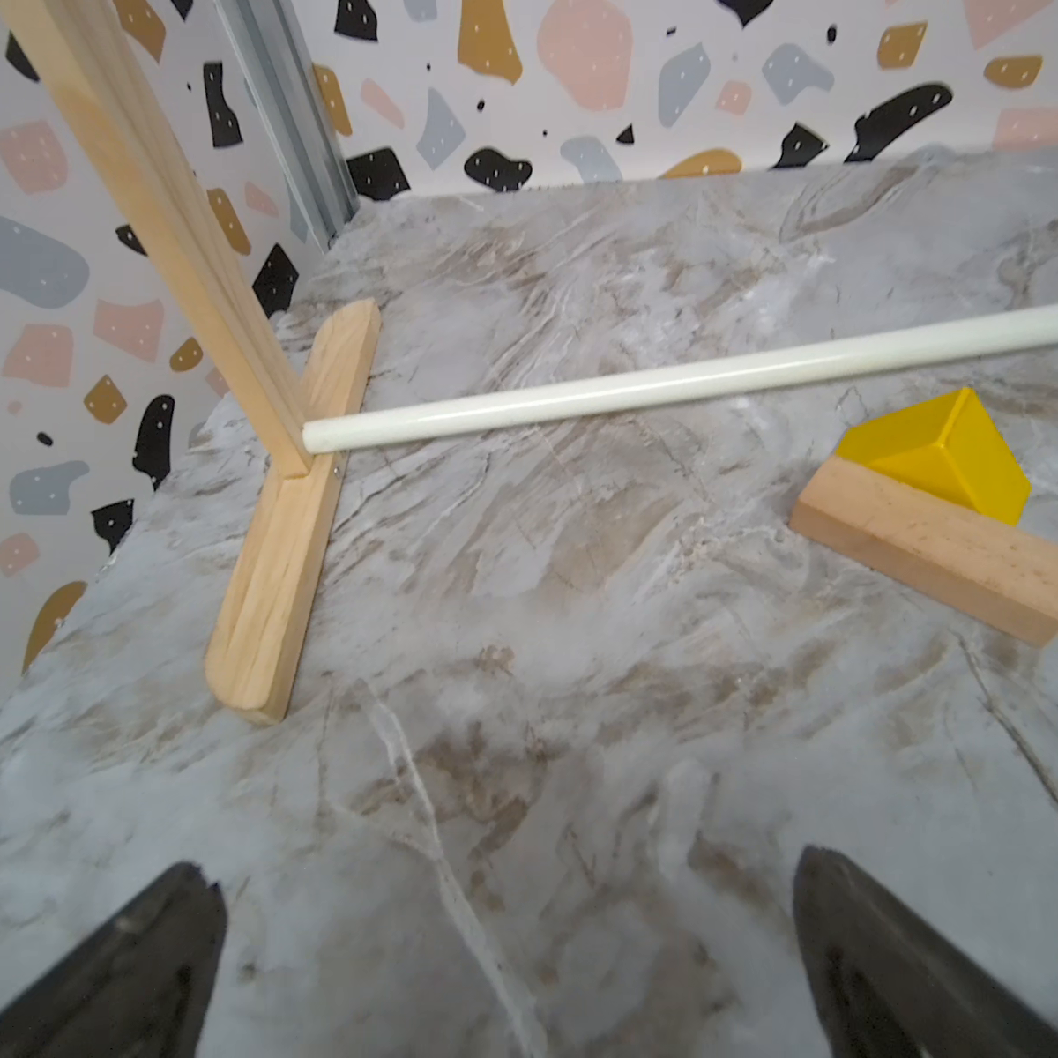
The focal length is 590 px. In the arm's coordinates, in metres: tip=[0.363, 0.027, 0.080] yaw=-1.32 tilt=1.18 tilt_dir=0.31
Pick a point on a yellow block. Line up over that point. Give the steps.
Yellow block: at (938, 446)
Going straight down, the gripper lands at: (551, 957)
Offset right in the picture ~ 0.127 m
Offset up in the picture ~ 0.114 m
Picture right, in the arm's axes = (cos(yaw), sin(yaw)) = (cos(-1.32), sin(-1.32)) = (0.248, -0.969)
Picture up, in the arm's axes = (-sin(yaw), cos(yaw)) = (0.969, 0.248)
Move = offset right * picture right + offset up * picture up = 0.127 * (0.248, -0.969) + 0.114 * (0.969, 0.248) = (0.142, -0.095) m
Goal = tip + move = (0.363, 0.027) + (0.142, -0.095) = (0.505, -0.068) m
Distance to move = sqrt(0.142**2 + (-0.095)**2) = 0.171 m
Lined up already (within 0.02 m)? 0.171 >= 0.02, so no
